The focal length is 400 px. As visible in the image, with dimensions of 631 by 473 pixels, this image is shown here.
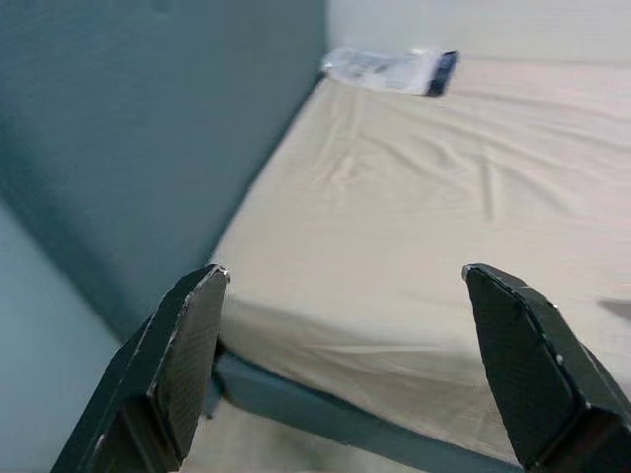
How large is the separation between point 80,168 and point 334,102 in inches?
24.51

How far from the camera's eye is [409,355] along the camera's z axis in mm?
466

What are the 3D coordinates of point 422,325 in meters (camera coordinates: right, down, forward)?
(0.123, 0.109, 0.482)

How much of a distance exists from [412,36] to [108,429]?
106.0cm

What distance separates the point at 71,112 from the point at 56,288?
23.0 cm

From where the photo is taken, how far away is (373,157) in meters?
0.738

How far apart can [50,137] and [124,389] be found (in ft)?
1.105

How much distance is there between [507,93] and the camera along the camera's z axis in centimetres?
83.7

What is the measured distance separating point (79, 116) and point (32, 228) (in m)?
0.131

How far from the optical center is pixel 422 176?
68.2 cm

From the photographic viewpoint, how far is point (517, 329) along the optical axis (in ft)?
0.271

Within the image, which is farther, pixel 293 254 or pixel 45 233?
pixel 293 254

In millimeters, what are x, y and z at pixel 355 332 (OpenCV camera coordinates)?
(43, 117, 484)

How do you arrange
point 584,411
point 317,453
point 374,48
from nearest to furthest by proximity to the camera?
point 584,411 < point 317,453 < point 374,48

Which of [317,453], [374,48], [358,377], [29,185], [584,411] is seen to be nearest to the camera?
[584,411]

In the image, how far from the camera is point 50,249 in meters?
0.413

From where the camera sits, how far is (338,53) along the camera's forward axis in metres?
0.985

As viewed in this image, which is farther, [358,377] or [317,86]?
[317,86]

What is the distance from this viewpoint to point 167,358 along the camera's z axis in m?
0.071

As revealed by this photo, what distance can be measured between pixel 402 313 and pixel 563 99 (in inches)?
24.51

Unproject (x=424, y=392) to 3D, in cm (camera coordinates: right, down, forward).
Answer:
(12.5, 18.9, 48.0)

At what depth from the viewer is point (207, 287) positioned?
9.4 centimetres

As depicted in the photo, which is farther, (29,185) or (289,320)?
(289,320)
